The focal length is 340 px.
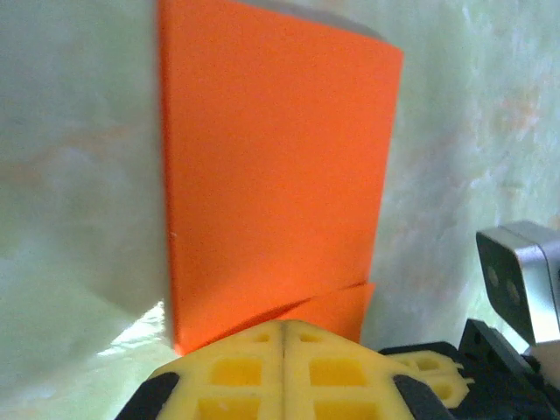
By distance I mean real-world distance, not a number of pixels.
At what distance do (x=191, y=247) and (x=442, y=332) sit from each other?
9.10 inches

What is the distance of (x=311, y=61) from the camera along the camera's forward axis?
0.391 ft

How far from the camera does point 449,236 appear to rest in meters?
0.229

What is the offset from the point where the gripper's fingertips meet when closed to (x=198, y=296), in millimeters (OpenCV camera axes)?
(-27, -3, 13)

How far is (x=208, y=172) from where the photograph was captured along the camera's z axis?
10.2 cm

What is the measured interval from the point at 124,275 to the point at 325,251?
3.16 inches

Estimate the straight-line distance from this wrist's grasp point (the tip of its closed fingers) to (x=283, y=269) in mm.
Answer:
36

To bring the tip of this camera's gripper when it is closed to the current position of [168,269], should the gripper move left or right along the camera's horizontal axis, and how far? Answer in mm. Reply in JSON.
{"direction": "left", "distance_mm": 34}

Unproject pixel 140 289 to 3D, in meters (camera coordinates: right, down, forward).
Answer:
(-0.039, 0.022, 0.096)

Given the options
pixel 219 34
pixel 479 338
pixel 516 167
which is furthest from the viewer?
pixel 516 167

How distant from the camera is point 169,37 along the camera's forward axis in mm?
87

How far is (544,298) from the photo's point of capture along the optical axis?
12.9 centimetres

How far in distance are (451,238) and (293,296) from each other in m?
0.147

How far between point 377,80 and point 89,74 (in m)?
0.110

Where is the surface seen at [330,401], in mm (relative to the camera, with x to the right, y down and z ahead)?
(9, 33, 58)

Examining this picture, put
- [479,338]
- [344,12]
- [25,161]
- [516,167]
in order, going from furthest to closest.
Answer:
1. [516,167]
2. [479,338]
3. [344,12]
4. [25,161]

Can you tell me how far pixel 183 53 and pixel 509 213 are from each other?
32.3 centimetres

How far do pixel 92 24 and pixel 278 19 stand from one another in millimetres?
55

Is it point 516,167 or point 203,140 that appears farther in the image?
point 516,167

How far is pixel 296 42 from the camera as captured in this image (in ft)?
0.372

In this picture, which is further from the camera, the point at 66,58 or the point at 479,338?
the point at 479,338

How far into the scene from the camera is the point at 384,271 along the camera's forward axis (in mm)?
182

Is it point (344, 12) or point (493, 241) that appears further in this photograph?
point (493, 241)

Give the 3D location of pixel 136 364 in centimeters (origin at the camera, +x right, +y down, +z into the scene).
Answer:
(-4.2, 4.5, 10.0)

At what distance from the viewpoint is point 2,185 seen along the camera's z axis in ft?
0.235

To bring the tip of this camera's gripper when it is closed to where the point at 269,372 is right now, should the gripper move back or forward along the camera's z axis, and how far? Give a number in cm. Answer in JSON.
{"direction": "back", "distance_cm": 3.0}

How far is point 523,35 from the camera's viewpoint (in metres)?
0.244
